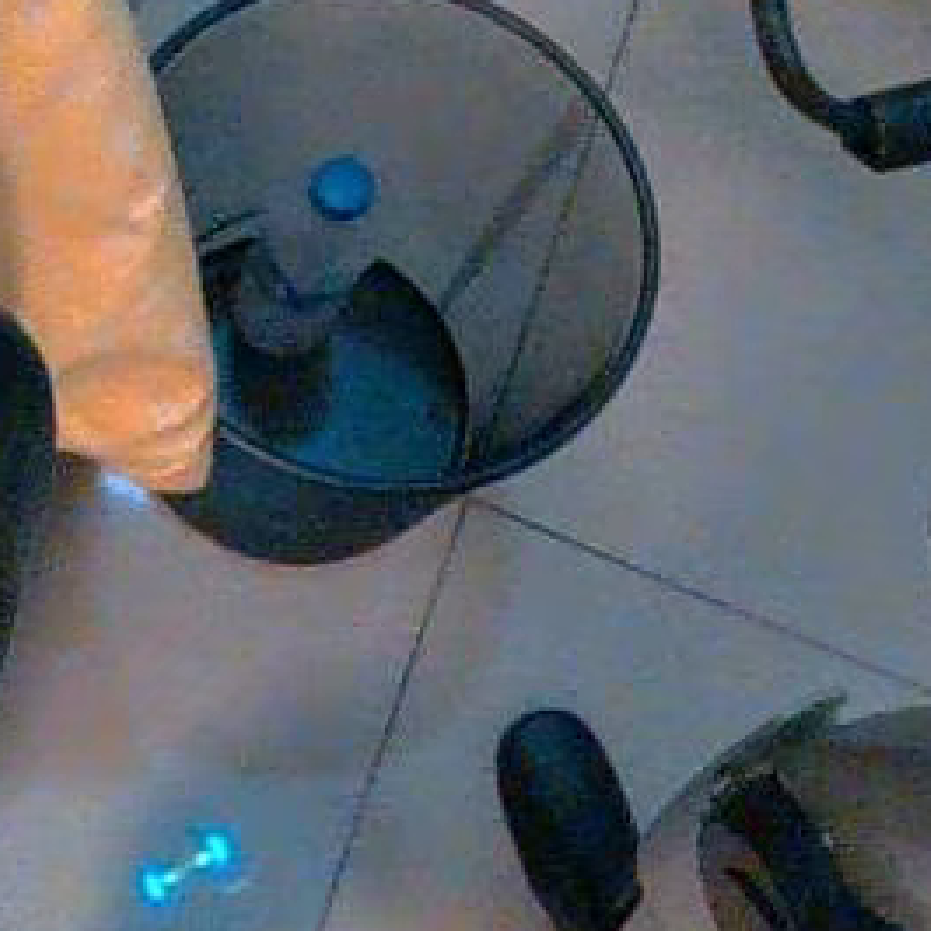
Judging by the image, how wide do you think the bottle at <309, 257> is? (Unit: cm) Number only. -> 5.4
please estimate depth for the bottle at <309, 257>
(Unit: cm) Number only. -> 68.8
